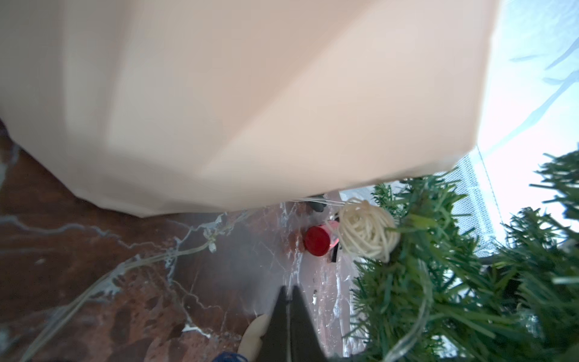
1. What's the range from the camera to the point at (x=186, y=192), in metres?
The point at (x=186, y=192) has a depth from the camera of 0.089 metres.
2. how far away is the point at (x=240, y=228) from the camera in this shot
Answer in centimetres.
In this image, the depth of the point at (x=240, y=228) is roughly 23.3 centimetres.
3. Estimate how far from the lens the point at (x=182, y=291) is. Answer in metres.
Looking through the camera, the point at (x=182, y=291) is about 0.157 metres away.
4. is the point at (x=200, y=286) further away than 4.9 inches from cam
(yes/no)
yes
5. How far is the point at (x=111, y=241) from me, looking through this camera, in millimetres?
The point at (x=111, y=241) is at a depth of 128 millimetres.
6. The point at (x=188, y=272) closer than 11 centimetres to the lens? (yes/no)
no
